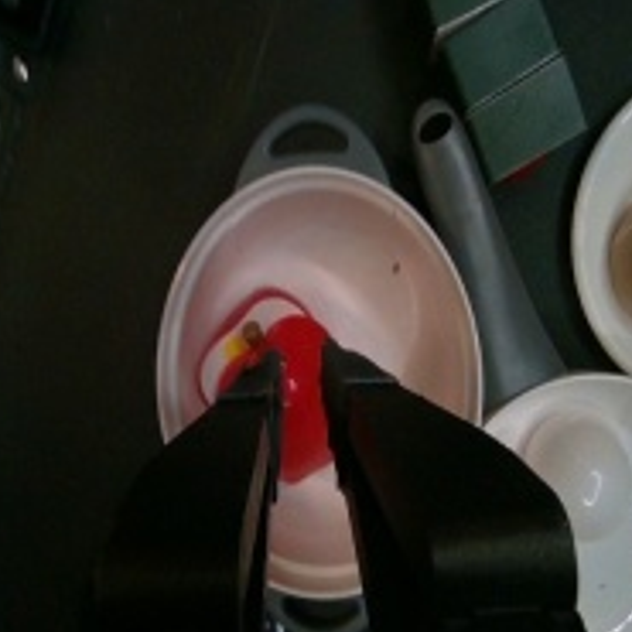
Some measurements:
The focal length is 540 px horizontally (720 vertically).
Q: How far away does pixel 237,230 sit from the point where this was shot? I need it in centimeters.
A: 19.2cm
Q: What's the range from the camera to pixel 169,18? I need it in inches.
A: 9.8in
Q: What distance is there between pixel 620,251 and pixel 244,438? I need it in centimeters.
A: 19.0cm
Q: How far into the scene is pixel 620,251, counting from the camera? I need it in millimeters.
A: 225mm
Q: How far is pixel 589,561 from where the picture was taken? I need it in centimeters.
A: 23.3cm
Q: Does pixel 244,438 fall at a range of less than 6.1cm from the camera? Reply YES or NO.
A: NO
